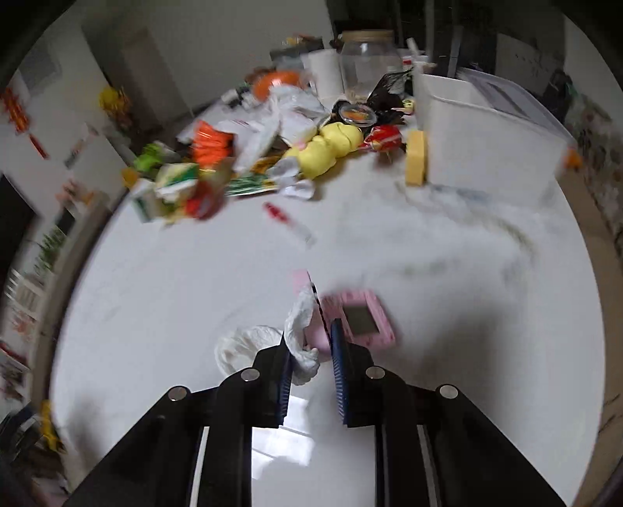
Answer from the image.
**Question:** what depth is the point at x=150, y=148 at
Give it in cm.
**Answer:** The depth is 27.6 centimeters.

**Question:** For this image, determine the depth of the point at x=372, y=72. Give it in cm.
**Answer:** Maybe 31.8 centimeters.

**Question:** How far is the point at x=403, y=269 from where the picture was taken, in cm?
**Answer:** Estimated at 18.9 centimeters.

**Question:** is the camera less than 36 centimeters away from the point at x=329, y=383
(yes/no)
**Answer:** Yes

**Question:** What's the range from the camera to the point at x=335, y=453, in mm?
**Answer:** Around 130 millimeters.

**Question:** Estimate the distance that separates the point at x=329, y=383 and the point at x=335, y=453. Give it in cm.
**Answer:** Straight line: 5.4 centimeters.

